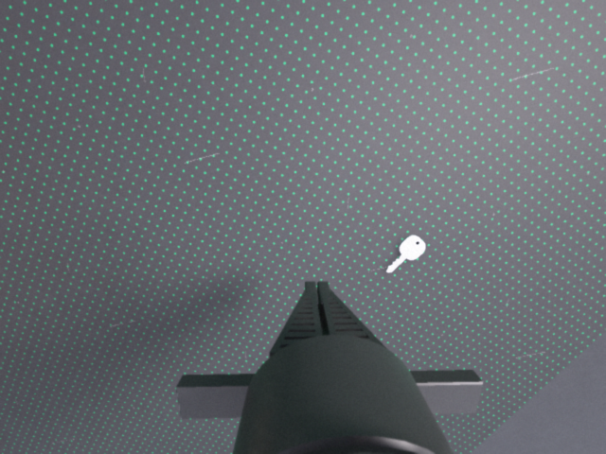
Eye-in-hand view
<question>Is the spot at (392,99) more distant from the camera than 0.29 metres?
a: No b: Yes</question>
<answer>a</answer>
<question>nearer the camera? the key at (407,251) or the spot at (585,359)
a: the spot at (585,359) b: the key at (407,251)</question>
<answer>b</answer>
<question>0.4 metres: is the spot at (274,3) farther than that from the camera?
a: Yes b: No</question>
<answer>b</answer>
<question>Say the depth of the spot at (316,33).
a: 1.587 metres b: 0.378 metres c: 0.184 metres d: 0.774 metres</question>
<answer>c</answer>
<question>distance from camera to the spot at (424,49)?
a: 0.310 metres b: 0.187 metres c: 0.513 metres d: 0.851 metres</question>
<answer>b</answer>
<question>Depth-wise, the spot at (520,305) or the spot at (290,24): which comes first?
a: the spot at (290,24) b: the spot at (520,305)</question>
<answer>a</answer>
